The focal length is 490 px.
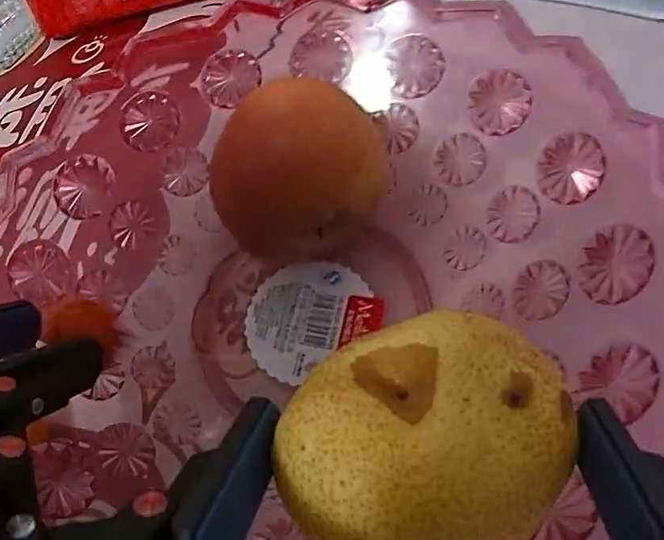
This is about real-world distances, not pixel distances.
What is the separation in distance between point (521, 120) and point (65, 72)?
1.150ft

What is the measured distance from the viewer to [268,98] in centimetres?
17.1

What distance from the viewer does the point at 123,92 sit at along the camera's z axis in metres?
0.201

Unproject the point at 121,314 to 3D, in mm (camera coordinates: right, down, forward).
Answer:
(-91, 18, 196)

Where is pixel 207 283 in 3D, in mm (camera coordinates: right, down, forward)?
(-55, 6, 212)

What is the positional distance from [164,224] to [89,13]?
0.268 meters

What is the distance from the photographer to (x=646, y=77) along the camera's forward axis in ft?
0.802

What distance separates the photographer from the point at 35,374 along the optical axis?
11.9 cm

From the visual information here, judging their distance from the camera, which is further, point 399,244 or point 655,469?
point 399,244

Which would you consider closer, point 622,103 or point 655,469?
point 655,469

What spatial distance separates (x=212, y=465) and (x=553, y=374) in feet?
0.241

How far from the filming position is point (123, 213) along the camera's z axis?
8.07 inches

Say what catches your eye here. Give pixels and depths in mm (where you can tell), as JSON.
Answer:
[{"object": "pink glass fruit plate", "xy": [658, 221]}, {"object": "yellow pear", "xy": [426, 445], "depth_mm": 86}, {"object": "large orange-brown fruit", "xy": [298, 169], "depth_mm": 164}]

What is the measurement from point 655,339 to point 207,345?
0.547 feet

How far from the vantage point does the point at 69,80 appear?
0.326m

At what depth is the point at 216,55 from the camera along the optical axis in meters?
0.211

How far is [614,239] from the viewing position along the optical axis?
0.145m

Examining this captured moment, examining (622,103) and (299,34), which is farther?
(299,34)
